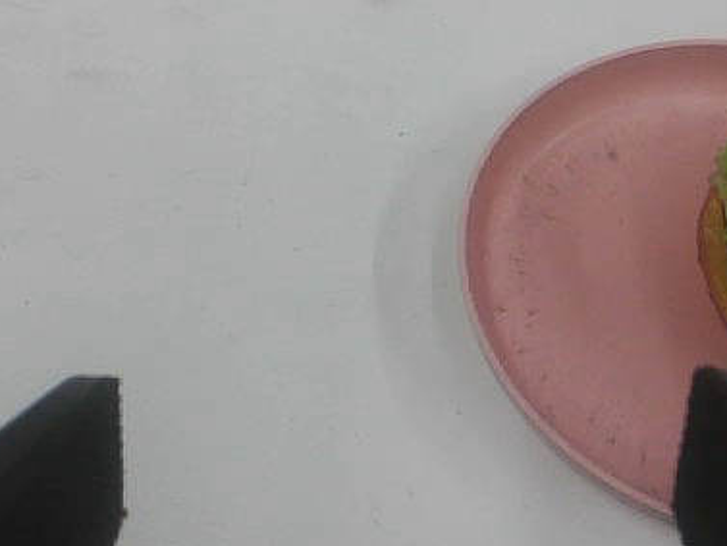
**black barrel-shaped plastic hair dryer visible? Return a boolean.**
false

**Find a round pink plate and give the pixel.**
<594, 290>

